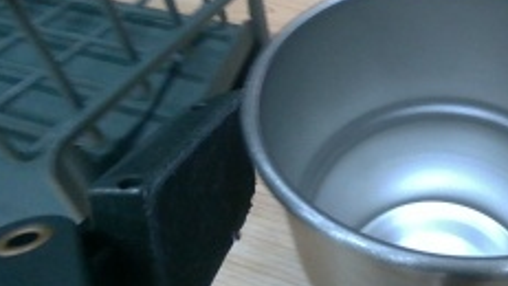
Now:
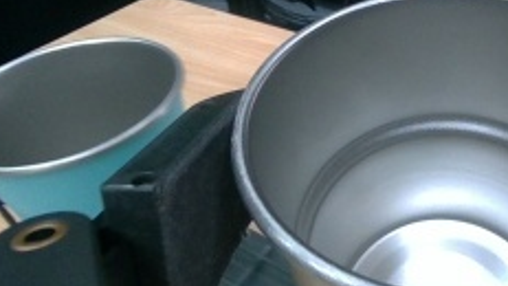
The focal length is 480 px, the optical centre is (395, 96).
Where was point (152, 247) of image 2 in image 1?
on the gripper
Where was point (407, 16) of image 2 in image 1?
moved
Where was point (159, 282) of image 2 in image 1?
on the gripper
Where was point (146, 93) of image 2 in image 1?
out of view
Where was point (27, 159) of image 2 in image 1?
out of view
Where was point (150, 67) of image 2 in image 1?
out of view
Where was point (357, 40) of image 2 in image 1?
moved
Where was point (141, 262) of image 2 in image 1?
on the gripper
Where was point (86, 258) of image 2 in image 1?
on the gripper
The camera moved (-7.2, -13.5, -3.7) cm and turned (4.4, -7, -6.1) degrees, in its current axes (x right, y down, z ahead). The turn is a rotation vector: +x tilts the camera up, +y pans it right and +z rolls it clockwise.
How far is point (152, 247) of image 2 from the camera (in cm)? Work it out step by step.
Match in image 1: it moves with the camera, so can't triangulate
Depth ≈ 6.4 cm
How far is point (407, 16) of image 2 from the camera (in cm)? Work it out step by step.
Match in image 1: it moved, so can't triangulate
Depth ≈ 11.0 cm
